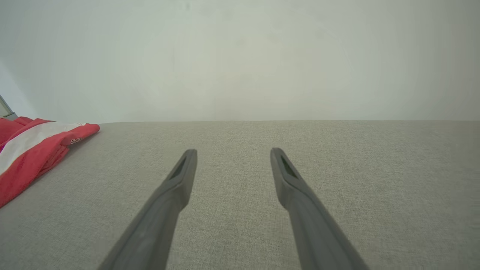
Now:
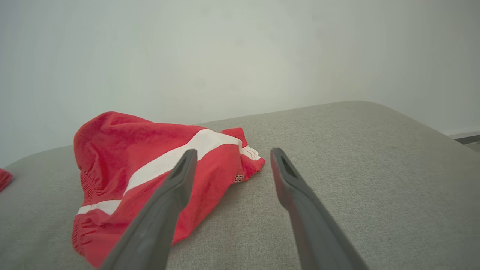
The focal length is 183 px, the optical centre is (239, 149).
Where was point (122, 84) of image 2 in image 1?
[189, 62]
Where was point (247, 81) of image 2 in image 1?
[342, 73]
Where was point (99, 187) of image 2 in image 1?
hidden
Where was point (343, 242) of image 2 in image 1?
on the gripper
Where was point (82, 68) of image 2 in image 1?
[151, 39]
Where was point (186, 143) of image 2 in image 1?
hidden
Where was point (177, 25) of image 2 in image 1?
out of view
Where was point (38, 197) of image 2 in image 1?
[85, 188]
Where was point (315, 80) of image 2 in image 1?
[442, 82]
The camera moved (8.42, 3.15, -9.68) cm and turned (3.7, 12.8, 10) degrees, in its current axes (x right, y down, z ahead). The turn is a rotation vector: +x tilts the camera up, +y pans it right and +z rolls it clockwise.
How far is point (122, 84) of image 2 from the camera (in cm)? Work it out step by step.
Same point in image 1: (189, 62)
Lens distortion: small
Corrected for the turn = (189, 62) rotated by (-3.7, -12.8, -10) degrees = (129, 82)
Disparity in x = 129 - 122 = 7 px, too small to triangulate
Depth ≈ 57.3 cm
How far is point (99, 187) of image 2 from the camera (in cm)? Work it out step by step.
Same point in image 1: hidden, so can't triangulate
Depth ≈ 24.6 cm
